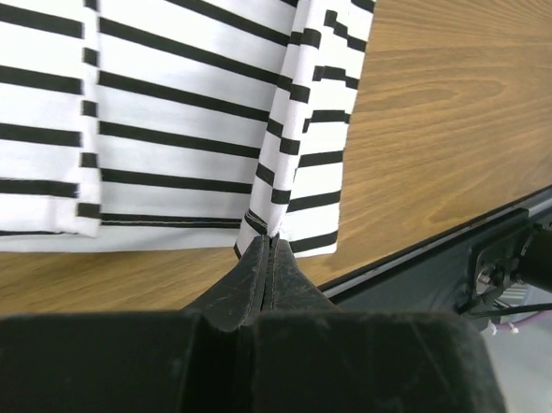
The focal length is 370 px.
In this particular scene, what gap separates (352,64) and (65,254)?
16.4 centimetres

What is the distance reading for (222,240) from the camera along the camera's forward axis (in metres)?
0.184

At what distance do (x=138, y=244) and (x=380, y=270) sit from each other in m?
0.183

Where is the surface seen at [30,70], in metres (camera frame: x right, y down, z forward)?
(-0.083, -0.046, 0.125)

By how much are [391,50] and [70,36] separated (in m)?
0.170

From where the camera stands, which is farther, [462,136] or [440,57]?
[462,136]

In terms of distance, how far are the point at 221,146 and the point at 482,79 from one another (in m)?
0.223

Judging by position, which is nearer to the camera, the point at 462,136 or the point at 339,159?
the point at 339,159

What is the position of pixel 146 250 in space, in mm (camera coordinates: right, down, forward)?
(-59, 20, 169)

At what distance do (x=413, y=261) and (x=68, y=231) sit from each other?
248mm

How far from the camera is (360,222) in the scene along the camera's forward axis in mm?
244

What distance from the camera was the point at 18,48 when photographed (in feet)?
0.399

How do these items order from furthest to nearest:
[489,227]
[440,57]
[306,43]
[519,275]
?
[519,275], [489,227], [440,57], [306,43]

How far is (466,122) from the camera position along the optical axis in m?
0.278

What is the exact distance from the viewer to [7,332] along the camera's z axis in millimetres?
34

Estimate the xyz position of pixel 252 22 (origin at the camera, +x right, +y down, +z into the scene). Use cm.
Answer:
(-1.0, -8.0, 15.9)

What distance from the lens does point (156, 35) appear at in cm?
14.1

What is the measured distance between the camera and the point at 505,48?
11.00 inches

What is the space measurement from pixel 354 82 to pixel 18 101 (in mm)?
152

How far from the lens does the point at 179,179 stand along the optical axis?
162 millimetres

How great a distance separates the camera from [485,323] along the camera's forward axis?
39.6cm

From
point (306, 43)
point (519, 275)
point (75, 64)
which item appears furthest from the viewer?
point (519, 275)

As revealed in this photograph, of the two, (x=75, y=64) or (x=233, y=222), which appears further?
(x=233, y=222)
